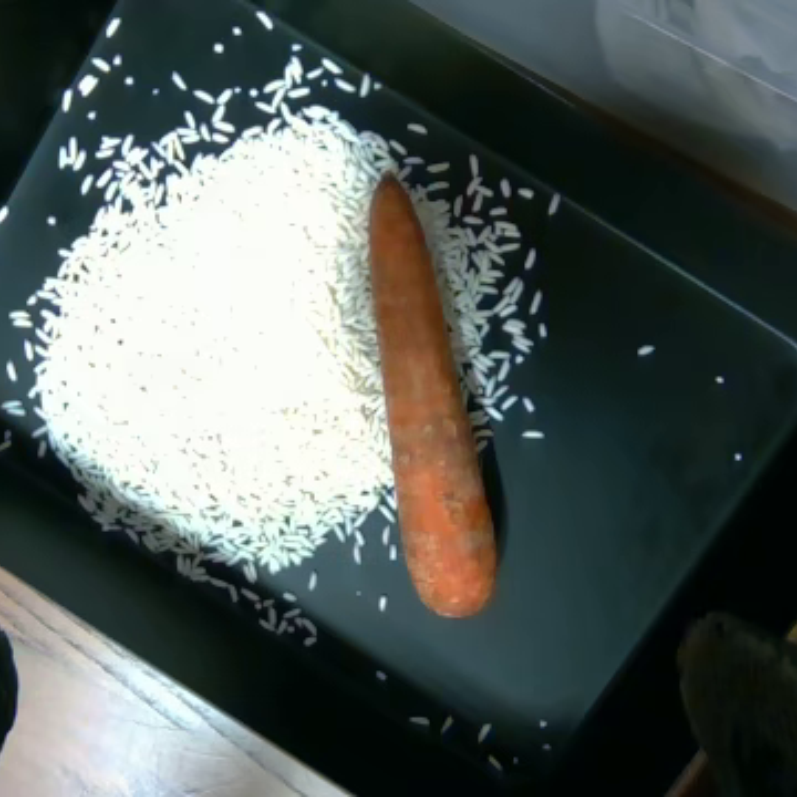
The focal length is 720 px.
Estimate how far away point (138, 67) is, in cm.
22.6
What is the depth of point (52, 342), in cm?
23.4
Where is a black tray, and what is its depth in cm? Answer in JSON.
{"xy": [694, 497], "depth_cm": 22.2}
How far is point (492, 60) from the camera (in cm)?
18.2
